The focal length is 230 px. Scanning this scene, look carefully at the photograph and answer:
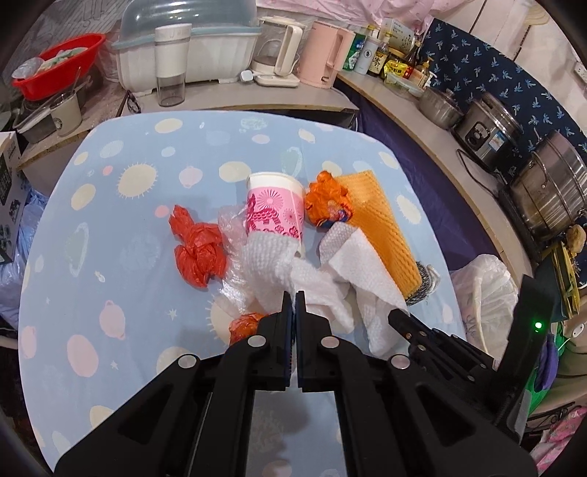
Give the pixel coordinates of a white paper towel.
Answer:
[323,279]

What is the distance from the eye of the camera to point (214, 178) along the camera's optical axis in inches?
11.31

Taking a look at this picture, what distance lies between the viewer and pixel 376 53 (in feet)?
2.228

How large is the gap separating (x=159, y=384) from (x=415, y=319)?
209 mm

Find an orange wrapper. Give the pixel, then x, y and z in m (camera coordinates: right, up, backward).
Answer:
[328, 202], at (0.038, 0.040, -0.249)

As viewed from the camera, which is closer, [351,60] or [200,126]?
[200,126]

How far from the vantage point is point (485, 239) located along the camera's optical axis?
0.433 metres

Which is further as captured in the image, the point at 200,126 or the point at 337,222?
the point at 200,126

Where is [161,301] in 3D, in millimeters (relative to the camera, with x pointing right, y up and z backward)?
(-134, -64, -192)

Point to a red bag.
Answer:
(199, 251)

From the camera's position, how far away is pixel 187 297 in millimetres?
203

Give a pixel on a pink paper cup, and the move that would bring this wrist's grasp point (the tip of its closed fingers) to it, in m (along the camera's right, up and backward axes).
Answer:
(274, 217), offset (-0.019, 0.056, -0.088)

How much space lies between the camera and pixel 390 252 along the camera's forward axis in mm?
224

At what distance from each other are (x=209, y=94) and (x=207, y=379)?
61.5cm

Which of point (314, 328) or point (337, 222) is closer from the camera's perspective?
point (314, 328)

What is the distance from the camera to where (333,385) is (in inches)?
2.57

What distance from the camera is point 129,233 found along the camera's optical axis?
0.705 ft

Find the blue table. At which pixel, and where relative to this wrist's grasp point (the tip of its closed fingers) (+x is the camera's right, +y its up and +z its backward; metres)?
(109,206), offset (-0.243, 0.077, -0.091)

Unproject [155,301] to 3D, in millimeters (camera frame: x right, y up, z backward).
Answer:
(-140, -63, -190)

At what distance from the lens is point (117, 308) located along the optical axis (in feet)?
0.562

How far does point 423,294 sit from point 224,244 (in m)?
0.228

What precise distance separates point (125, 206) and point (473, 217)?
2.469 ft
